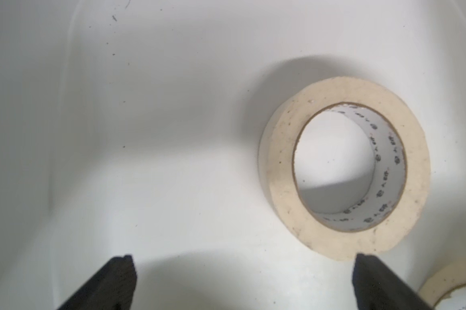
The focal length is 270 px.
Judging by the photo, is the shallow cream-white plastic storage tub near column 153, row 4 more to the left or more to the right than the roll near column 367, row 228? left
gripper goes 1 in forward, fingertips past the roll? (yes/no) No.
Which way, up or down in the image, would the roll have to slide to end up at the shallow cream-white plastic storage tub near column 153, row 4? up
